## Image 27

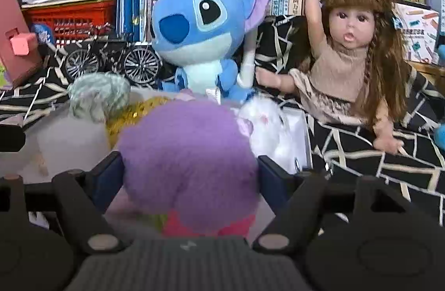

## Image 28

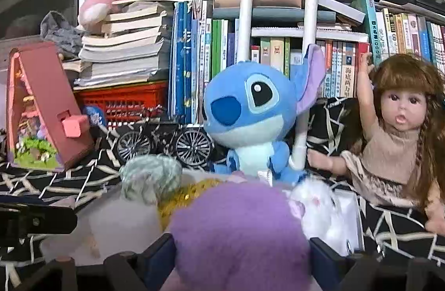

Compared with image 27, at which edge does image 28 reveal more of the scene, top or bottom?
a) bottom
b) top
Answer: b) top
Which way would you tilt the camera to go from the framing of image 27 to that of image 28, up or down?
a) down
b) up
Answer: b) up
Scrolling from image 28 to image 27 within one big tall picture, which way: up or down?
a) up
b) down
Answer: b) down
